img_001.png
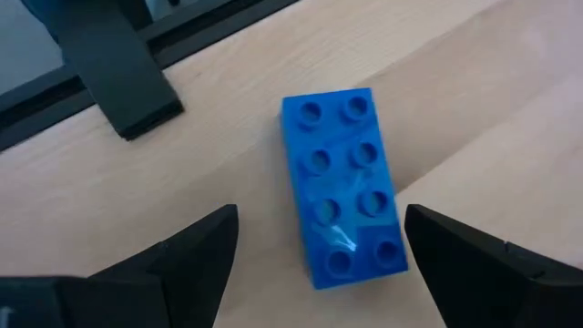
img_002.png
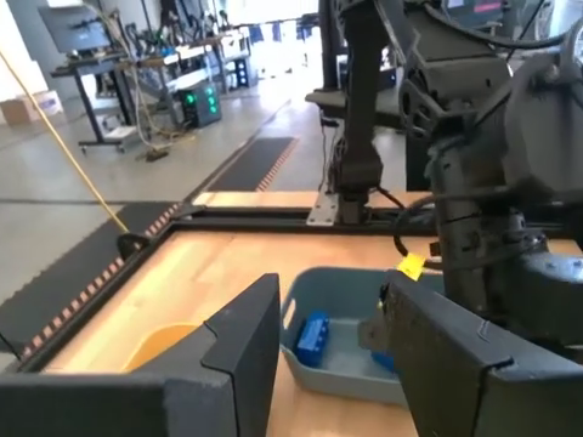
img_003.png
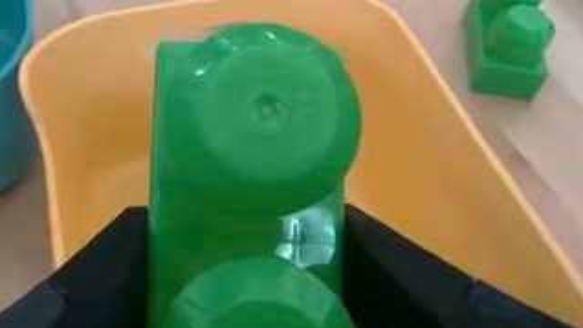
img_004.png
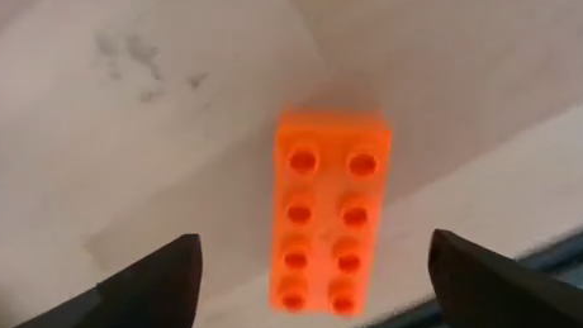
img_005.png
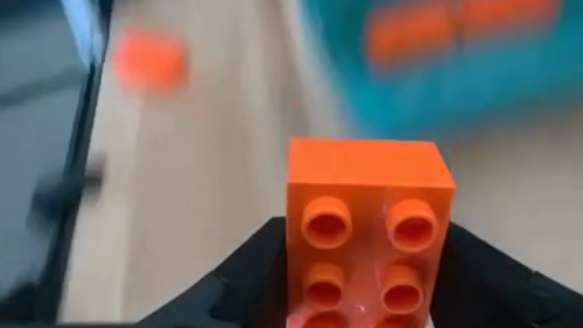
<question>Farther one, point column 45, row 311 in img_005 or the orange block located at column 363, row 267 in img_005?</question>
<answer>point column 45, row 311 in img_005</answer>
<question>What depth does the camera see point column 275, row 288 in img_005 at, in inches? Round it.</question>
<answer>3</answer>
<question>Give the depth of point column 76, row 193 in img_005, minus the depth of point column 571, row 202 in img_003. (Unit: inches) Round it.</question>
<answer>2</answer>
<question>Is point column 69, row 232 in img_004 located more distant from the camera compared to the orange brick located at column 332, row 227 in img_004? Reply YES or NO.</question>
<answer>YES.</answer>
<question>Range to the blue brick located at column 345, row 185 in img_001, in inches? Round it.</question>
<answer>4</answer>
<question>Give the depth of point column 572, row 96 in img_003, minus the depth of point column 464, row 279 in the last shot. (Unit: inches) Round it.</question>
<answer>10</answer>
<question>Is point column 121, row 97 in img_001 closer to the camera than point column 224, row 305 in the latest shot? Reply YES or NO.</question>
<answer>NO.</answer>
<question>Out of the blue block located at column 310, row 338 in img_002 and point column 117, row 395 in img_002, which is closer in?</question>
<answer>point column 117, row 395 in img_002</answer>
